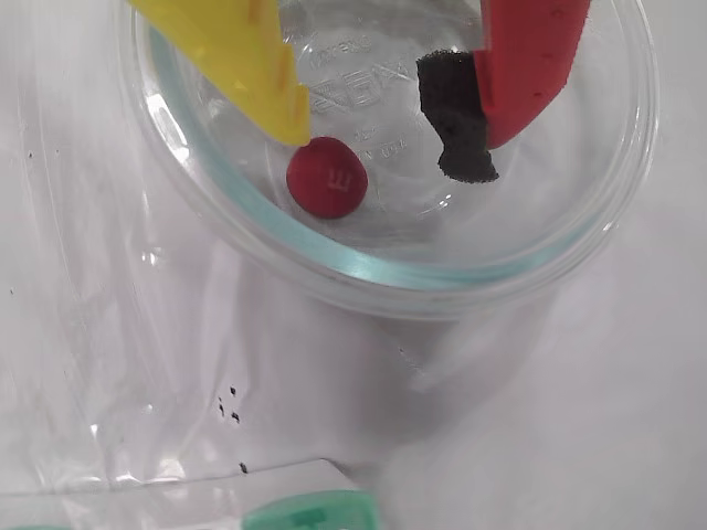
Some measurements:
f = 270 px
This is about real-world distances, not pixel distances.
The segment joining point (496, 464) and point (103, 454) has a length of 6.1 inches.
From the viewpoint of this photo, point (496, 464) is 4.4 inches away.
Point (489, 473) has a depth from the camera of 4.4 inches.
